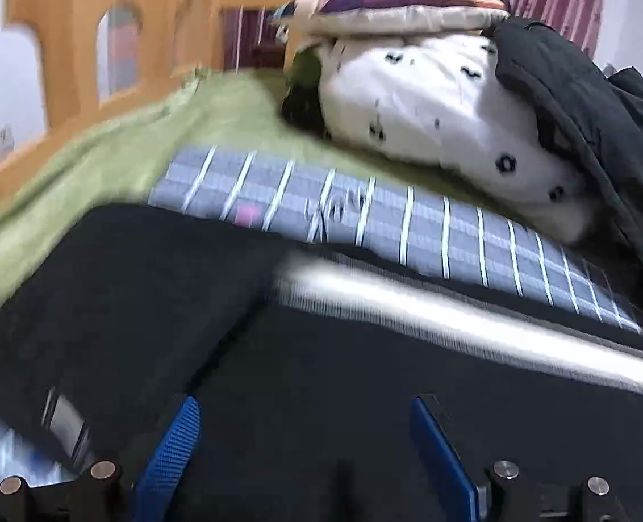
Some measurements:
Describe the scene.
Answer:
A bed with a light wooden frame is covered by a green sheet, with white printed bedding and a dark garment piled at the back. A grey-blue checked cloth and a large black cloth with a pale band lie closer to the camera. Two blue gripper fingers reach in from the bottom edge.
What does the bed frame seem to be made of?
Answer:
Light-coloured wood
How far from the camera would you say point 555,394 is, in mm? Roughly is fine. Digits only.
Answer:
212
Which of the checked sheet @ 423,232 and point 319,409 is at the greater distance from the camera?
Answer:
checked sheet @ 423,232
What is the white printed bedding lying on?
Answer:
It is lying on the green sheet.
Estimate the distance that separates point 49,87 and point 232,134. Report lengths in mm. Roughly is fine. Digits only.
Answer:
282
